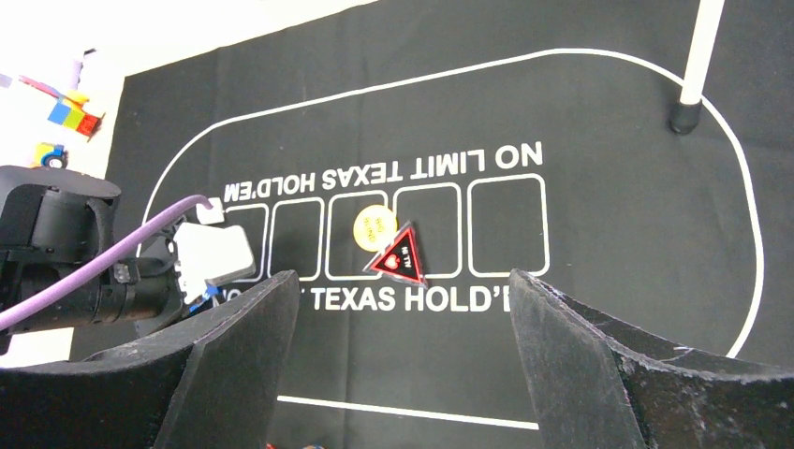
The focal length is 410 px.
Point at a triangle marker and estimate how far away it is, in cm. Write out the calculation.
Position in the image: (395, 262)
Edge pixels: (395, 279), (410, 223)
Size in pixels = sqrt((410 - 395)**2 + (279 - 223)**2) = 58 px
Physical size ~ 5.8 cm
Distance = focal length * physical size / size in pixels = 410 * 5.8 / 58 = 41.0 cm
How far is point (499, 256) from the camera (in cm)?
37.4
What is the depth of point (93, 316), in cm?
31.6
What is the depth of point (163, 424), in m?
0.066
